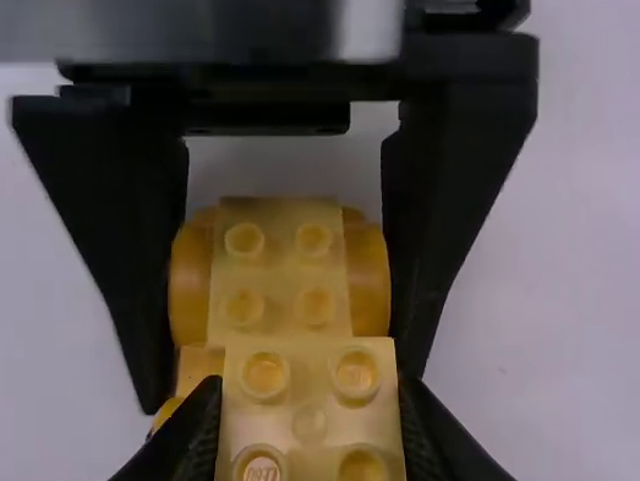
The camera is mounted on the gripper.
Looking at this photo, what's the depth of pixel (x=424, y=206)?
0.104 m
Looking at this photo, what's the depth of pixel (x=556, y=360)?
0.149 m
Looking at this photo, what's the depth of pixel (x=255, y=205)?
0.116 m
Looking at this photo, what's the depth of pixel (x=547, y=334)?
0.153 m
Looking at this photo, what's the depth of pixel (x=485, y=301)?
0.157 m
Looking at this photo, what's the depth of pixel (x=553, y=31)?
0.228 m
